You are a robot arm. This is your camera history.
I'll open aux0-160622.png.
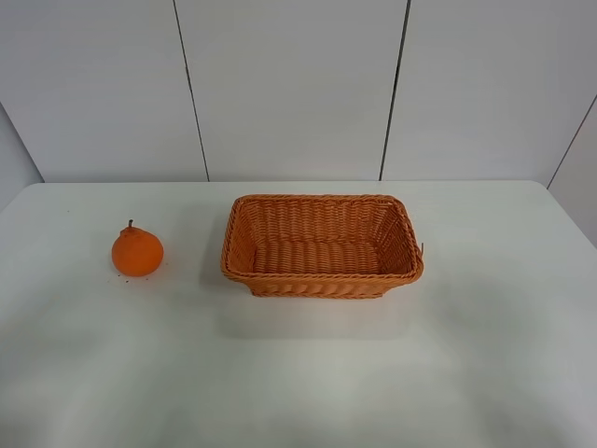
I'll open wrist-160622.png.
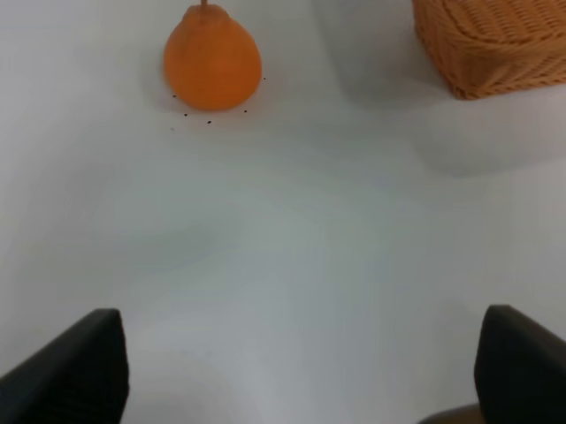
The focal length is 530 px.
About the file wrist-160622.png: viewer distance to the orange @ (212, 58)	42.7 centimeters
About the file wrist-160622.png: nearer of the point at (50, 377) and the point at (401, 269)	The point at (50, 377)
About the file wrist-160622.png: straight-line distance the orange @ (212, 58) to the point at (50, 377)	36.9 centimeters
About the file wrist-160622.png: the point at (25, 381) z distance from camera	9.0 centimeters
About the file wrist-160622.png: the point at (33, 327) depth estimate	37.7 centimeters
